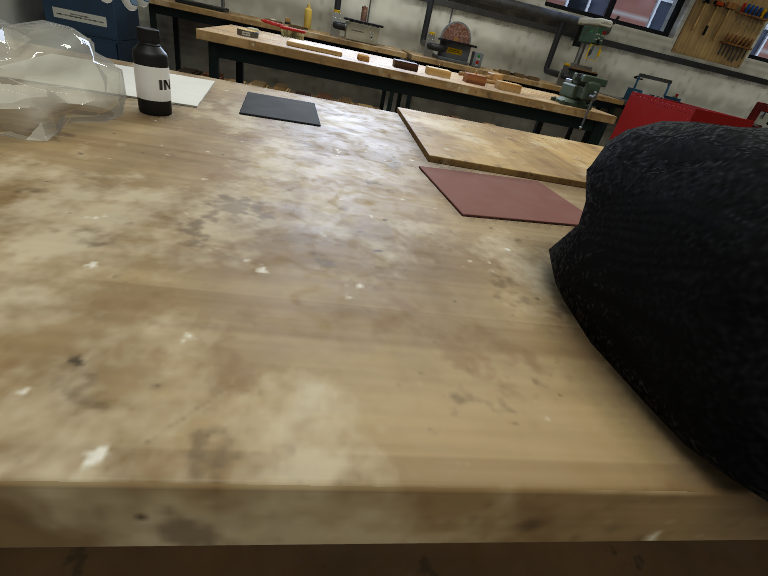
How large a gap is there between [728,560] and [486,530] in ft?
1.779

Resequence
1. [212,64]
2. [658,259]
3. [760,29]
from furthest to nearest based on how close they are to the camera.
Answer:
[760,29], [212,64], [658,259]

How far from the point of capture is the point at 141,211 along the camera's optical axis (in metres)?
0.362

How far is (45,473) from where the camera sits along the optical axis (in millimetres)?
167

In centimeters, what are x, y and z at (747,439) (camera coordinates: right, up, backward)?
(18.6, -7.8, -21.3)

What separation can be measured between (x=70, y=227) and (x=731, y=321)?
0.441 m

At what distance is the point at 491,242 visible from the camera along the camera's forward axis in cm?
45.4

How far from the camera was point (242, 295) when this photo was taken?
0.290 m

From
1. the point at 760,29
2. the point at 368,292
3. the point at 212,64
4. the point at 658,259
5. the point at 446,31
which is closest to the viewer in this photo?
the point at 658,259

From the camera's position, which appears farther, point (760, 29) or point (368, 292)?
point (760, 29)

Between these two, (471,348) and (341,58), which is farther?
(341,58)

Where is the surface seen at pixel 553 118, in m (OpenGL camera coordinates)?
(1.029, 1.029, -2.517)

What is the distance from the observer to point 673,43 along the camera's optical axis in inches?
196.36

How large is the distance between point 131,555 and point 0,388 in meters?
0.317

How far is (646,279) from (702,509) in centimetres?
13.6

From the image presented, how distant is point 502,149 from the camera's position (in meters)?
0.835

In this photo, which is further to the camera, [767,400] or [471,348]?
[471,348]

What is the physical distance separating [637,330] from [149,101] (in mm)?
663

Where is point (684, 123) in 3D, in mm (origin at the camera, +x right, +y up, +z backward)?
(244, 134, -337)

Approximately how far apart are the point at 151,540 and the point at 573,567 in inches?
19.24

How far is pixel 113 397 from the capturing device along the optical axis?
202 millimetres

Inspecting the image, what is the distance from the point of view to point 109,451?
0.179 m

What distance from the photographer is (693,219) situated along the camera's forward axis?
0.252 m
